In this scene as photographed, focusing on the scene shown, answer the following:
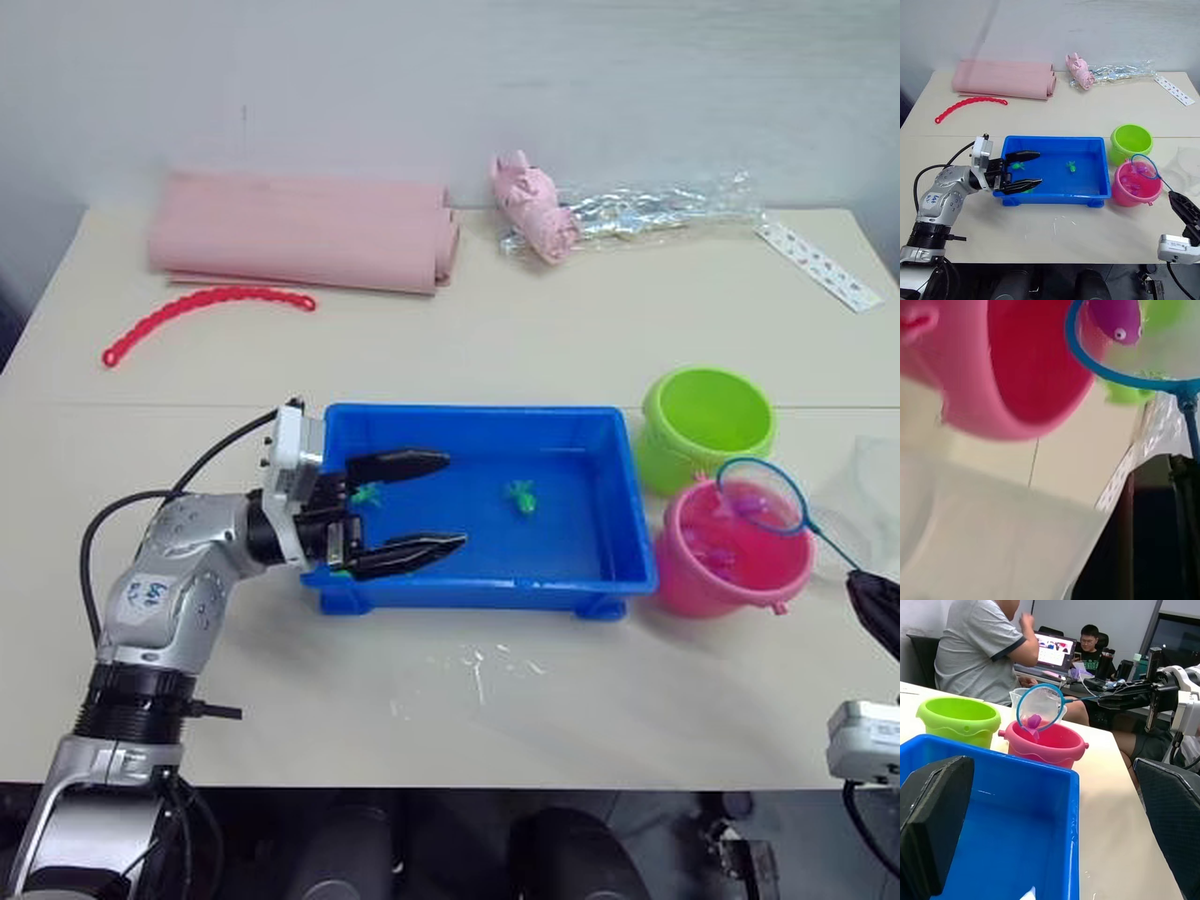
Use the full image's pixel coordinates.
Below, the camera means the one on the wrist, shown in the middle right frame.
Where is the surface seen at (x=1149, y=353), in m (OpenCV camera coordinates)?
(0.033, -0.032, 0.171)

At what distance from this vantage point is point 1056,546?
9.51 inches

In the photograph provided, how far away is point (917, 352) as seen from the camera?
0.455ft

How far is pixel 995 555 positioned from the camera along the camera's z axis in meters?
0.251

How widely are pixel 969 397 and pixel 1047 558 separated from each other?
115 millimetres

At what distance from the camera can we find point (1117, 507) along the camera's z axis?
72 millimetres

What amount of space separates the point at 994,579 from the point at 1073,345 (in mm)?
123

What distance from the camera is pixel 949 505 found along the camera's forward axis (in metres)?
0.276

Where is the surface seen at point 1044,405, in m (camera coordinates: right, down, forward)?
(-0.001, -0.017, 0.202)

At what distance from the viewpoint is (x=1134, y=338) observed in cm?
17.5

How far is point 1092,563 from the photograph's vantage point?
0.067m

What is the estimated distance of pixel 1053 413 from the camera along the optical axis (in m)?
0.201

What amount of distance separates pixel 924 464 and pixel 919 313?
168mm
